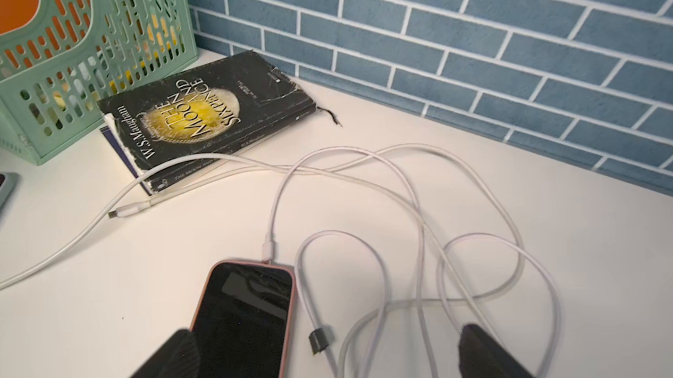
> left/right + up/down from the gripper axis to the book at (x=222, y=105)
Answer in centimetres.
left 12.6 centimeters, down 3.7 centimeters
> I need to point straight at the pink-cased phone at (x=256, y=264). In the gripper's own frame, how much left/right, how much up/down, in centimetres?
left 5.7 centimeters, down 11.8 centimeters
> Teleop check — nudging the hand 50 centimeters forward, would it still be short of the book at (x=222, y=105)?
no
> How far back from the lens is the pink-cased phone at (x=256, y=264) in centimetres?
approximately 28.4 centimeters
